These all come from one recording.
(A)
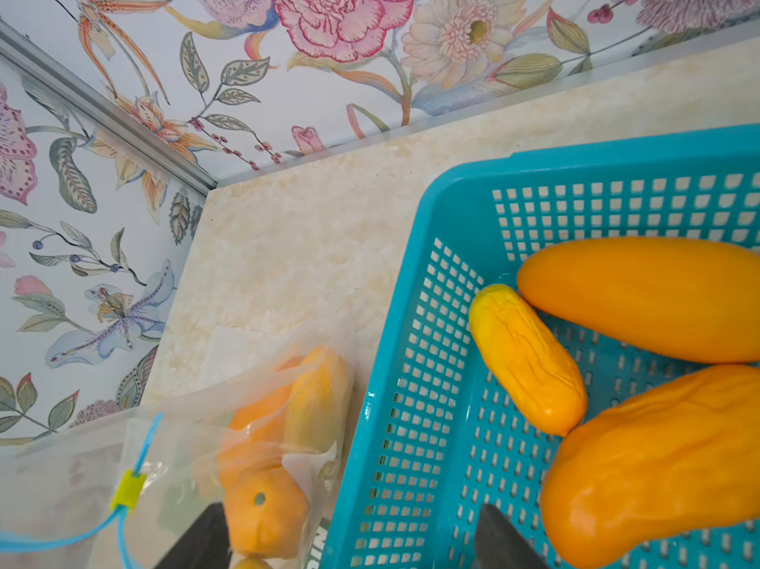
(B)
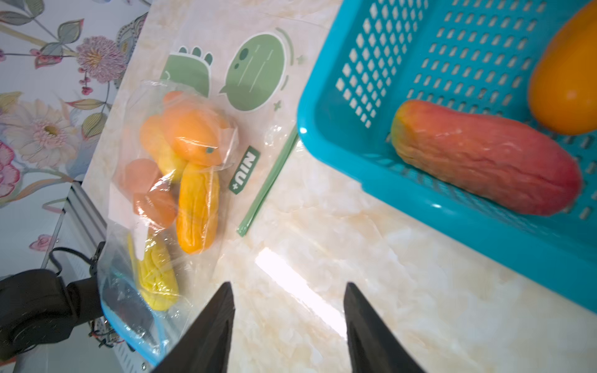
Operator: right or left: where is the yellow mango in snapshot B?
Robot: left
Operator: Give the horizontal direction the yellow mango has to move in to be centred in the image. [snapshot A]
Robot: left
